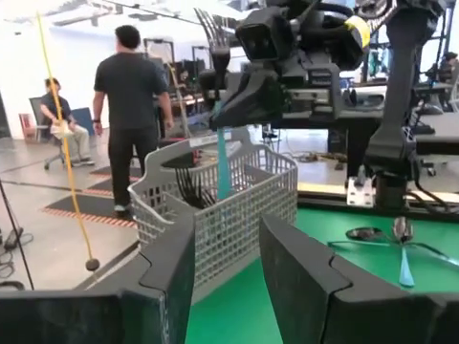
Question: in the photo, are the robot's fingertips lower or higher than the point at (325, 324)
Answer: higher

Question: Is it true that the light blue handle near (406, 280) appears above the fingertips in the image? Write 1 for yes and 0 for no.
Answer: 0

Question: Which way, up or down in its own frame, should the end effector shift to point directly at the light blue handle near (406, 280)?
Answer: down

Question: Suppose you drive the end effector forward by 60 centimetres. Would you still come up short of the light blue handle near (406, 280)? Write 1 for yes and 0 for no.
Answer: 0

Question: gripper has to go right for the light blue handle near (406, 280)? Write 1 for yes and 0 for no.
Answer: 1

